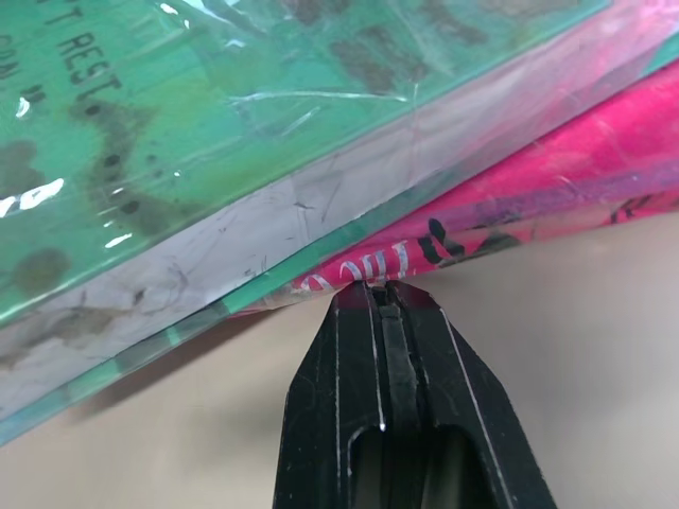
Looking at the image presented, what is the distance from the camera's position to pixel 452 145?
0.087m

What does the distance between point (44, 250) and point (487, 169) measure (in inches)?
3.47

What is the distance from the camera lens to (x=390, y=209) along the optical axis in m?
0.089

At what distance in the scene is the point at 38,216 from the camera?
6.9 cm

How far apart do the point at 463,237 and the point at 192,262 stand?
5.4cm

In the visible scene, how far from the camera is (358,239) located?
90 mm

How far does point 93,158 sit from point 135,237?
2.1 centimetres

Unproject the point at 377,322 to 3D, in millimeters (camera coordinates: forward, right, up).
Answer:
(74, 8, -12)

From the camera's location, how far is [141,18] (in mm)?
90

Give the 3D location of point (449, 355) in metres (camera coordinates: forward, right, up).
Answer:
(0.067, 0.019, -0.016)

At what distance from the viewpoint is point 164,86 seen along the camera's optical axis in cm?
8.4

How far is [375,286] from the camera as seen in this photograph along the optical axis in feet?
0.279

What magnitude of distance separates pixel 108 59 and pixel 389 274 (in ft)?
0.248

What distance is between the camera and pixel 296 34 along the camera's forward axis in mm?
85

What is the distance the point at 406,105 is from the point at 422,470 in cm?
6.1

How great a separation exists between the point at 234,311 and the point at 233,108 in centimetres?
4.2

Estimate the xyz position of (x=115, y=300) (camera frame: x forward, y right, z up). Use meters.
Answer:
(0.074, -0.039, -0.008)

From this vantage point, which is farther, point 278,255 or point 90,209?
point 278,255

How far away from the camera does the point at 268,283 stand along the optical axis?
0.092 meters
